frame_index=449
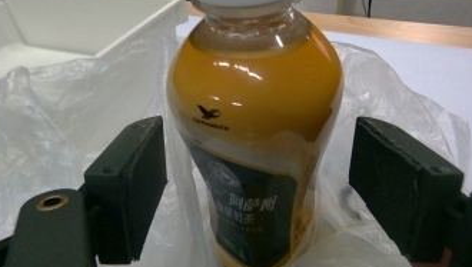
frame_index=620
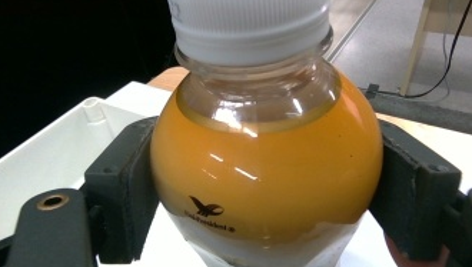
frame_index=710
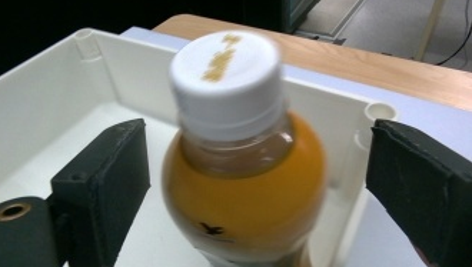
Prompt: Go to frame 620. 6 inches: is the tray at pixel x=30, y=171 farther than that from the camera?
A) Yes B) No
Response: A)

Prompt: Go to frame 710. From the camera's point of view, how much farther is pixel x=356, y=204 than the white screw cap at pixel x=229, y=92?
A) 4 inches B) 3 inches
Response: B)

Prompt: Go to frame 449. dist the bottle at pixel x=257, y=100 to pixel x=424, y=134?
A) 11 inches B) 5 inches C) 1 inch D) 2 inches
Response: B)

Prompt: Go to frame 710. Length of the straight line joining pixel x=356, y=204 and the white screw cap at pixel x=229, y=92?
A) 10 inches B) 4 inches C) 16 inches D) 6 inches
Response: B)

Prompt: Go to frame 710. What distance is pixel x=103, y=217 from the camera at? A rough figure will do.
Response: 3 inches

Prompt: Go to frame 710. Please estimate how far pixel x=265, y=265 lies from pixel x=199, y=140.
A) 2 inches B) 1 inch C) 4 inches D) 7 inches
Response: A)

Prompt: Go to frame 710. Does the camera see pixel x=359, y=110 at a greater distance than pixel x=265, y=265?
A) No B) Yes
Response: B)

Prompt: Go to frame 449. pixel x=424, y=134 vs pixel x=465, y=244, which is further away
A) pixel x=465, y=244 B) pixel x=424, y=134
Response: B)

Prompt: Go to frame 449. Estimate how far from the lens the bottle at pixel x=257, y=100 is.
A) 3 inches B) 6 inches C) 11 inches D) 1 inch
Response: A)

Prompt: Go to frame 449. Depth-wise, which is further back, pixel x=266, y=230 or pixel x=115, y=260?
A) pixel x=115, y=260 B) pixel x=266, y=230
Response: B)

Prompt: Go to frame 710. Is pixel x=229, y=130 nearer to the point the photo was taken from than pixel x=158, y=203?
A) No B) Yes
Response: B)

